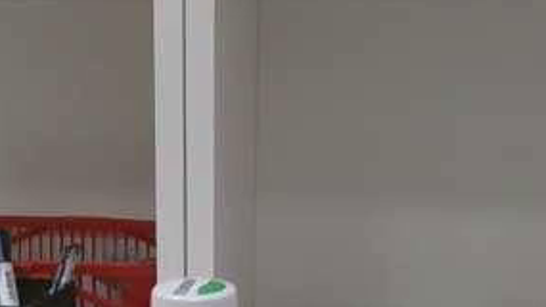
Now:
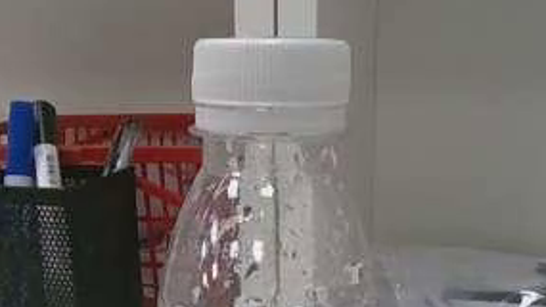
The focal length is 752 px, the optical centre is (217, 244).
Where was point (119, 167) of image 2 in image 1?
[63, 283]
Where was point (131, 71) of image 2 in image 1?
[56, 181]
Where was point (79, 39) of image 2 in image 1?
[12, 153]
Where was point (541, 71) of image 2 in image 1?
[379, 193]
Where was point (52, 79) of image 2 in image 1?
out of view
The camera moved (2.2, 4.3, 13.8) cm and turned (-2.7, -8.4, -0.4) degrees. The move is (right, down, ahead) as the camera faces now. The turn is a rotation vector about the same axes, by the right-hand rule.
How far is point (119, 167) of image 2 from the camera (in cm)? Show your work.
In image 1: (63, 283)
Lens distortion: small
Without the rotation = (63, 283) rotated by (2.7, 8.4, 0.4) degrees = (175, 246)
Parallax in y = 246 - 167 = 79 px
Pixels from centre = 246 - 244 = 2 px
Depth = (focal length × move down - pixels from centre × move ahead) / parallax = (752 × 4.3 - 2 × 13.8) / 79 = (3233.6 - 27.6) / 79 = 3206 / 79 = 40.6 cm
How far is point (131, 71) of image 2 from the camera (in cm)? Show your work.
In image 1: (56, 181)
Lens distortion: small
Without the rotation = (56, 181) rotated by (2.7, 8.4, 0.4) degrees = (169, 146)
Parallax in y = 146 - 71 = 75 px
Pixels from centre = 146 - 244 = -98 px
Depth = (focal length × move down - pixels from centre × move ahead) / parallax = (752 × 4.3 - (-98) × 13.8) / 75 = (3233.6 - (-1352.4)) / 75 = 4586 / 75 = 61.1 cm
